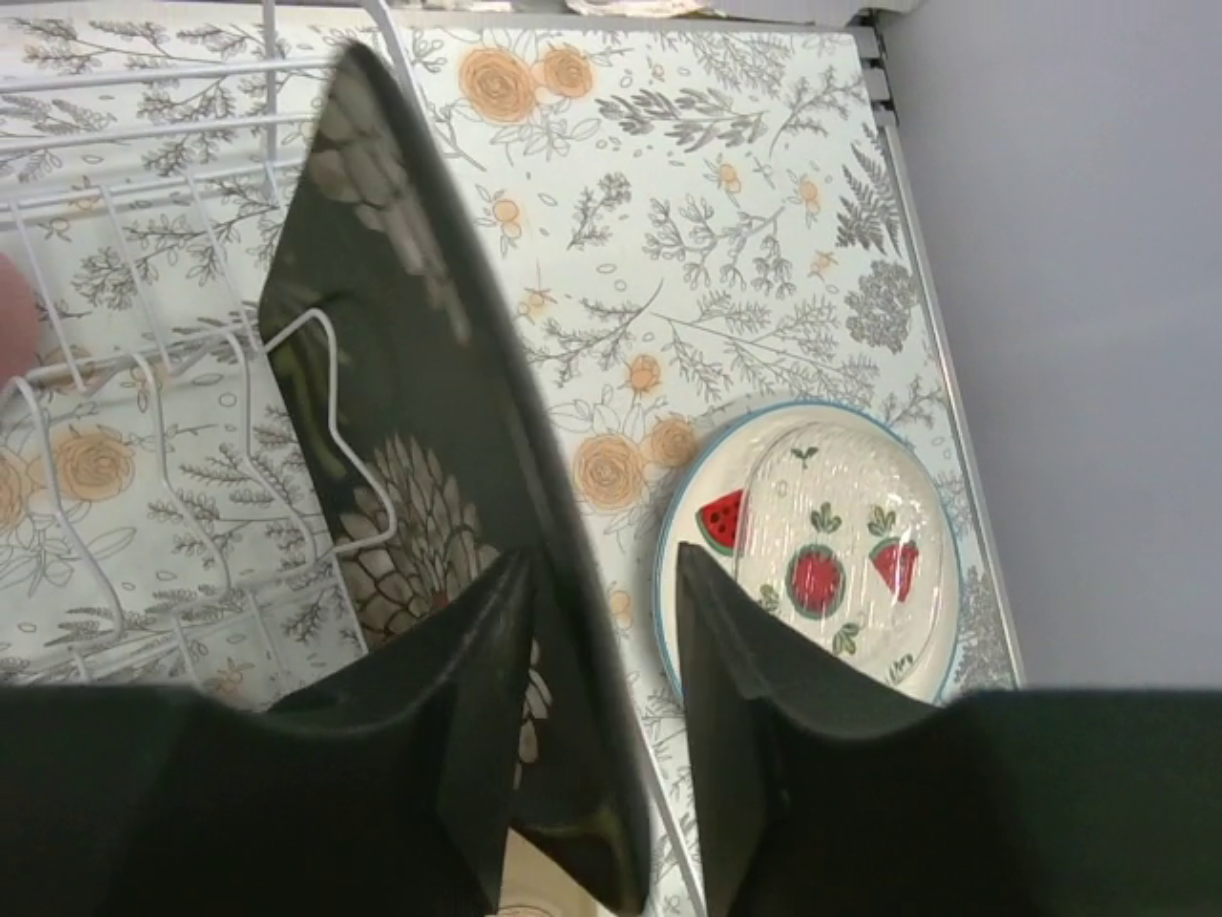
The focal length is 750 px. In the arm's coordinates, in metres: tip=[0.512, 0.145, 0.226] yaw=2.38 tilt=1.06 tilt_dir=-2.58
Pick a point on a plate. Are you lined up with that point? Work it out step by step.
Plate: at (842, 545)
Going straight down, the gripper lands at: (427, 565)
Gap right in the picture ~ 0.232 m
Gap up in the picture ~ 0.011 m
Picture right, in the arm's axes = (cos(yaw), sin(yaw)) = (cos(2.38), sin(2.38)) = (-0.724, 0.690)
Picture up, in the arm's axes = (-sin(yaw), cos(yaw)) = (-0.690, -0.724)
Move = gap right * picture right + gap up * picture up = 0.232 * (-0.724, 0.690) + 0.011 * (-0.690, -0.724) = (-0.176, 0.152) m
Goal = tip + move = (0.512, 0.145) + (-0.176, 0.152) = (0.336, 0.297) m
Distance to move = sqrt((-0.176)**2 + 0.152**2) = 0.233 m
Lined up (within 0.02 m)? 0.233 >= 0.02, so no
